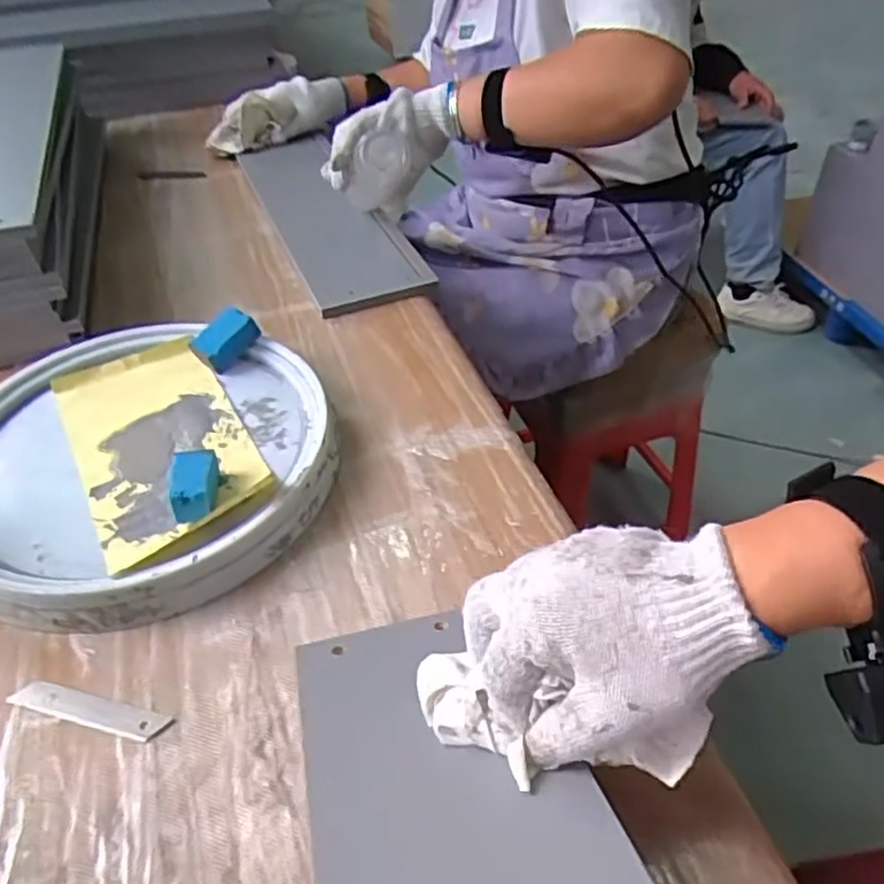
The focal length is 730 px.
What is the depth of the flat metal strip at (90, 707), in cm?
43.5
